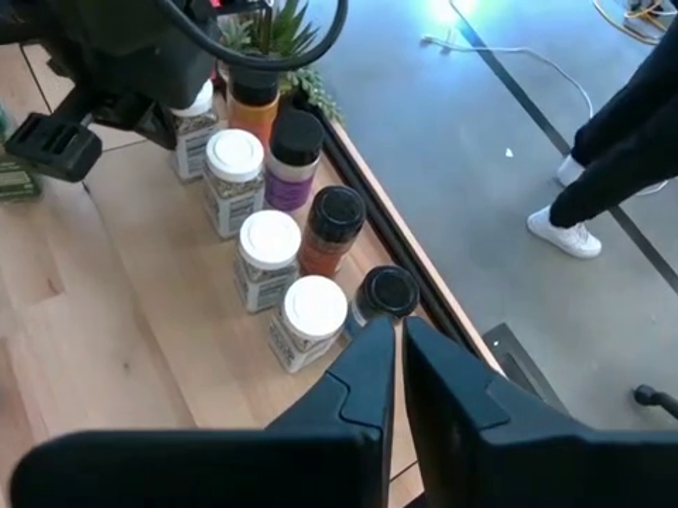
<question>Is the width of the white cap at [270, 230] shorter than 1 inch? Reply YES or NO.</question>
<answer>NO</answer>
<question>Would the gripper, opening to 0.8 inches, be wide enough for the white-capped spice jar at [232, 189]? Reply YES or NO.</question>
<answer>NO</answer>
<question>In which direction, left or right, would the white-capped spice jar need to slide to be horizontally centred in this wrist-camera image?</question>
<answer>Right</answer>
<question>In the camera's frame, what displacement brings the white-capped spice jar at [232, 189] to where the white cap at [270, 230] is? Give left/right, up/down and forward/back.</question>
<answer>1.5 inches right, 1.4 inches down, 1.3 inches back</answer>
